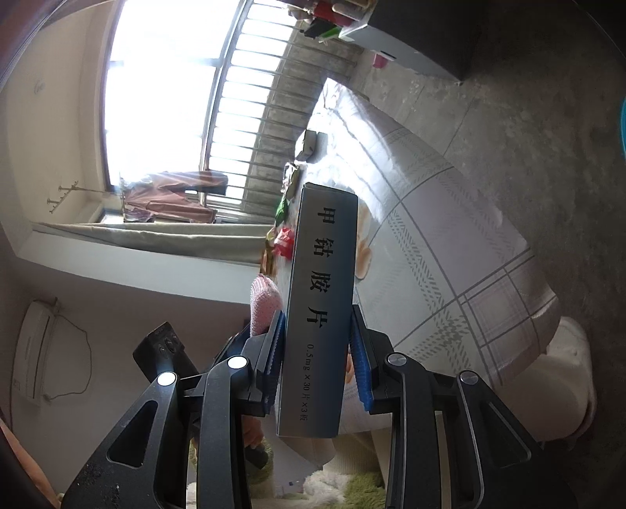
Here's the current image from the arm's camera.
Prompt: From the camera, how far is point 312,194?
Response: 11.3 centimetres

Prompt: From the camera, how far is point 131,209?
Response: 158.9 centimetres

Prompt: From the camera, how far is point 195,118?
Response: 170.2 centimetres

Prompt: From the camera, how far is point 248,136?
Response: 191.7 centimetres

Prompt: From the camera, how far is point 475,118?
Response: 55.0 centimetres

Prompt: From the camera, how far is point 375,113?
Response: 26.8 centimetres

